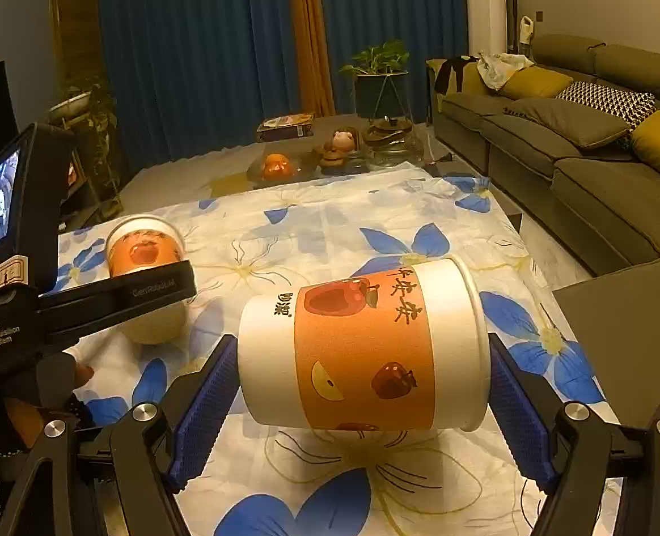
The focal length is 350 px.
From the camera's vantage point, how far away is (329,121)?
5.365 feet

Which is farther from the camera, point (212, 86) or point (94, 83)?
point (212, 86)

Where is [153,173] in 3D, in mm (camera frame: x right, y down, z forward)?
(-1551, -800, 2696)

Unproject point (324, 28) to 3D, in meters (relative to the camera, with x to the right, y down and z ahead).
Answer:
(-0.089, -1.952, 2.380)

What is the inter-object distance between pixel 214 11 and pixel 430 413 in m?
3.14

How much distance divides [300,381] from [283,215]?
265 millimetres

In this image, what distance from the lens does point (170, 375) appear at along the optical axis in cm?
20.2

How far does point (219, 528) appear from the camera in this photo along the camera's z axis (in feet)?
0.41

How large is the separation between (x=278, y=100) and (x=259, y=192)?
2675 millimetres

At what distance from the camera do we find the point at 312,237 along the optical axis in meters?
0.31

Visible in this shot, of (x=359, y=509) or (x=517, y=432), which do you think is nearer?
(x=517, y=432)

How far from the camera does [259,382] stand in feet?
0.35

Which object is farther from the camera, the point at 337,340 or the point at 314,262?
the point at 314,262

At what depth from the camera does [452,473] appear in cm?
13.5

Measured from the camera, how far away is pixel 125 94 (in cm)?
244.1

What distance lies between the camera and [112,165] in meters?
2.03

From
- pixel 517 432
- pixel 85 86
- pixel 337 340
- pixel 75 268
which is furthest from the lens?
pixel 85 86

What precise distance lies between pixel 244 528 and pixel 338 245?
22.4 centimetres

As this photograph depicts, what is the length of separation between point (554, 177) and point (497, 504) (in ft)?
4.33

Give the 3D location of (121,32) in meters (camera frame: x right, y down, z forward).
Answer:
(-1.870, -1.986, 2.112)

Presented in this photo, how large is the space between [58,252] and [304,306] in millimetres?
445

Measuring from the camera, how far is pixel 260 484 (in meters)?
0.14

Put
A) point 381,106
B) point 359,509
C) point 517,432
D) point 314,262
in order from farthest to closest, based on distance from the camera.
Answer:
point 381,106 → point 314,262 → point 359,509 → point 517,432
